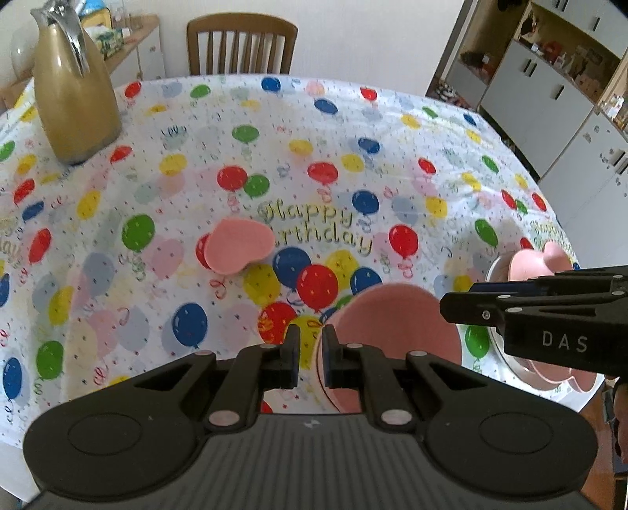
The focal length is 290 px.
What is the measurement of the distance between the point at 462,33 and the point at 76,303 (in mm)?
3489

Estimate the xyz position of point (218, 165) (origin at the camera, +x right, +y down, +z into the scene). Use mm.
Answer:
(-131, -135, 386)

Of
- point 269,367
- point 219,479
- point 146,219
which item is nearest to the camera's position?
point 219,479

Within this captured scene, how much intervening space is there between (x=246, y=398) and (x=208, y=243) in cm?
25.8

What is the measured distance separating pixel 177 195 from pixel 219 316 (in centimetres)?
17.6

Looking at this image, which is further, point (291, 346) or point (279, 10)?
point (279, 10)

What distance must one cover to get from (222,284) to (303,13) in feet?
3.900

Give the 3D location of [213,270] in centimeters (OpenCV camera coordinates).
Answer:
(-9.9, 1.0, 28.8)

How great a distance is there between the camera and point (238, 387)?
72 mm

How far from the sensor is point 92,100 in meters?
0.307

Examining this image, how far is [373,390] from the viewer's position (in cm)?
7.1

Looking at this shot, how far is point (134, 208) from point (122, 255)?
0.228 feet

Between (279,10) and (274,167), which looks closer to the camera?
(274,167)

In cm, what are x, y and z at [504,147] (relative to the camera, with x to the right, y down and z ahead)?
(50.2, -29.5, 59.7)

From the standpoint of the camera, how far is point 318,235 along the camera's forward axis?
1.154 feet

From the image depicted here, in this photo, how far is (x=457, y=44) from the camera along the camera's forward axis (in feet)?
7.054

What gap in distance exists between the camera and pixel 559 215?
158.2 cm

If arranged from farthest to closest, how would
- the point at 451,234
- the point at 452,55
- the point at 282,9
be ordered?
the point at 452,55
the point at 282,9
the point at 451,234

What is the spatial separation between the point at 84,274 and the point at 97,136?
9.90 inches

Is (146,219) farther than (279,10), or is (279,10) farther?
(279,10)

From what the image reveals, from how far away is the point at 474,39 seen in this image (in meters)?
2.026

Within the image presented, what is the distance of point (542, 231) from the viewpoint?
0.455 meters

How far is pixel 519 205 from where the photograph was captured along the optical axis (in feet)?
1.558
